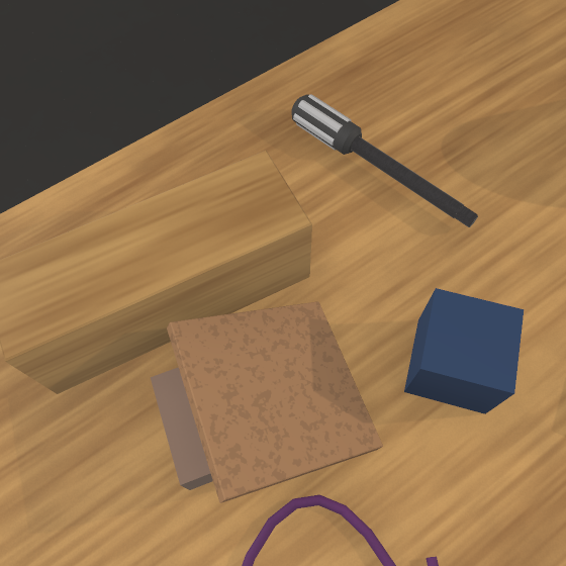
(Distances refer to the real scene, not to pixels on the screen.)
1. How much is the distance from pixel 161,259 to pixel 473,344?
0.146 m
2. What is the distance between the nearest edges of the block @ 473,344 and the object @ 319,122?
0.059 m
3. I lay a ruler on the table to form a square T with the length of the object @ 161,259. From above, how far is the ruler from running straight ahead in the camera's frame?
27°
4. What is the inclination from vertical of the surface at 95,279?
90°
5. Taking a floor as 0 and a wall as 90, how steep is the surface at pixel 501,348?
0°
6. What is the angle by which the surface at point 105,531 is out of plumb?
90°
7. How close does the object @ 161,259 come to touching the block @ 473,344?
0.063 m
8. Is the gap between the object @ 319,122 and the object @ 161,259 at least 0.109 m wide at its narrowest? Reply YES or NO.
NO
